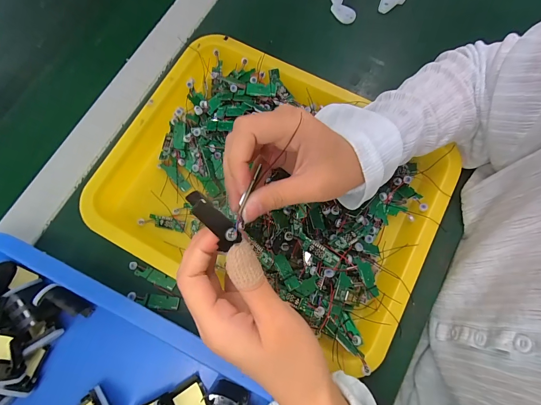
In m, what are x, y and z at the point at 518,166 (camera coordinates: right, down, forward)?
(0.206, -0.030, 0.242)

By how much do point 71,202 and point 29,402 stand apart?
195mm

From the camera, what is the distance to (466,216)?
30.0 cm

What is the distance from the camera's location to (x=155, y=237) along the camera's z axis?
30.8 centimetres

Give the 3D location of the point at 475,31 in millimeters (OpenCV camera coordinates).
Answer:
(337, -281, 477)

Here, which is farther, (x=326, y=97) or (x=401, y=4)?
(x=401, y=4)

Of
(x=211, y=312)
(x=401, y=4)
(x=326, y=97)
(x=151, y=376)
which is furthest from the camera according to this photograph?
(x=401, y=4)

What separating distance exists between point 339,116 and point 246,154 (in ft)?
0.416

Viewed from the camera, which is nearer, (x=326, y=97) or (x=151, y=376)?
(x=151, y=376)

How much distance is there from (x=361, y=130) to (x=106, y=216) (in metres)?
0.256

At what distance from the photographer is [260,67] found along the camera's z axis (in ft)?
1.112

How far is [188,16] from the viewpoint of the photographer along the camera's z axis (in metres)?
0.384

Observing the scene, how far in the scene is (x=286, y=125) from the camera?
0.172 m

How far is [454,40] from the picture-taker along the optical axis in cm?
48.6

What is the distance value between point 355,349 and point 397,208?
0.144m

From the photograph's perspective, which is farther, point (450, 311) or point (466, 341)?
point (450, 311)

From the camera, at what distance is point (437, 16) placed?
1.411 ft

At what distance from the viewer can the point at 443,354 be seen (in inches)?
11.34

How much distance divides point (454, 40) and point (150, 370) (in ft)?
2.106

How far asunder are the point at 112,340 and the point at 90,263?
83 millimetres

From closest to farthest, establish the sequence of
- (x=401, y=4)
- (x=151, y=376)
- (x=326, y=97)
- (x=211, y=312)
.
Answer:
(x=211, y=312) → (x=151, y=376) → (x=326, y=97) → (x=401, y=4)

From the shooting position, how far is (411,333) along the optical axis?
11.19 inches

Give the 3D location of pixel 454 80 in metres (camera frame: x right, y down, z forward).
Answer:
(0.166, -0.110, 0.263)
